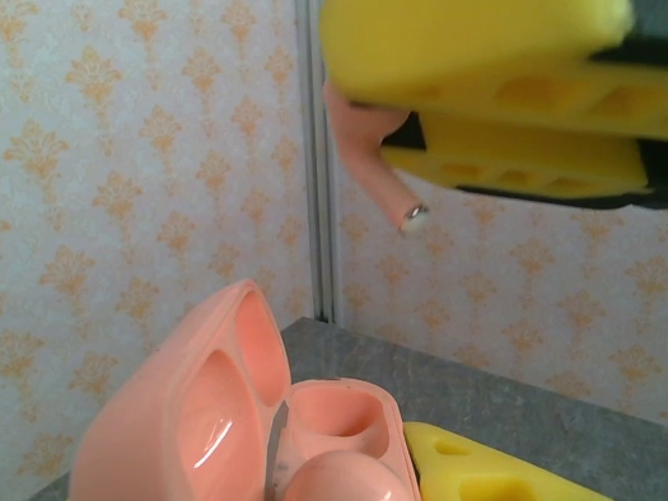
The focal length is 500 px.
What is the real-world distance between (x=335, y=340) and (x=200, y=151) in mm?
356

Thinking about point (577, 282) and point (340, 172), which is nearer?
point (577, 282)

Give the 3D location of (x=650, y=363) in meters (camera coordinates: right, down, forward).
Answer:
(0.403, 0.143, 0.629)

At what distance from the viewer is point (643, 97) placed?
0.061 meters

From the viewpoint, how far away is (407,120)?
0.313 ft

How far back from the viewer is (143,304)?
598 mm

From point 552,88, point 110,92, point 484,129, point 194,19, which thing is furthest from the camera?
point 194,19

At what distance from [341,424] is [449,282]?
693mm

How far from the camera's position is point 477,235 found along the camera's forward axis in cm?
71.2

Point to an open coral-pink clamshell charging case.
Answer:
[236, 457]

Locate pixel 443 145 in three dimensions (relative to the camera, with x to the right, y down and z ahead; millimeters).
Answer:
(21, -20, 96)

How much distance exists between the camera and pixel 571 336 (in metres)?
0.677

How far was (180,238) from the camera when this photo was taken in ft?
2.060

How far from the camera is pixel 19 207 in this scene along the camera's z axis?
0.466m

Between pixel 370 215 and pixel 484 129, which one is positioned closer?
pixel 484 129

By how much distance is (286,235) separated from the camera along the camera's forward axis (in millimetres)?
803

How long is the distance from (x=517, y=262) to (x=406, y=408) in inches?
9.93

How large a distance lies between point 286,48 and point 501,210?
382mm
